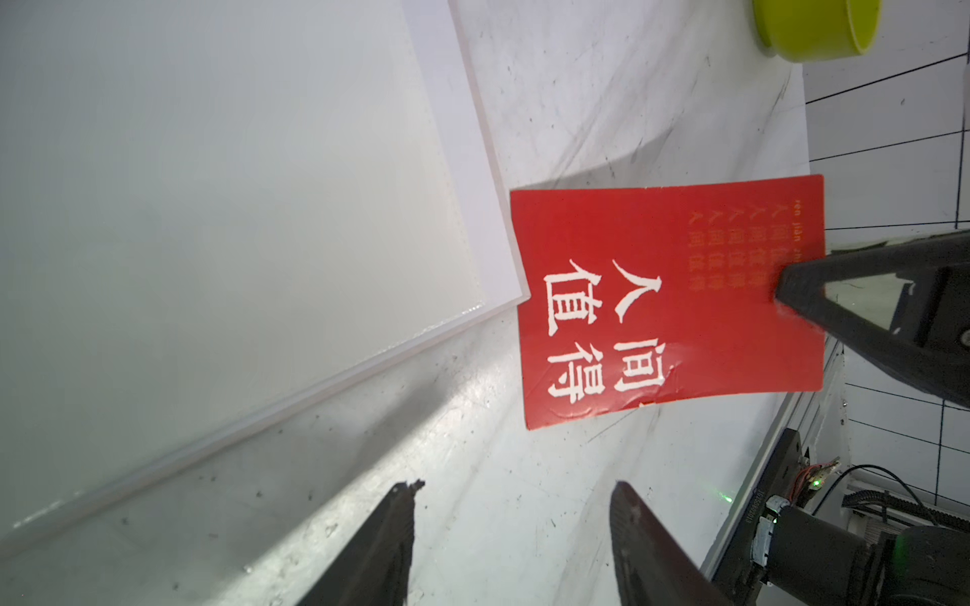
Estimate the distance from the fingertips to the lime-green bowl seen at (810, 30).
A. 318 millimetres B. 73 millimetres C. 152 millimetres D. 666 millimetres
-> A.
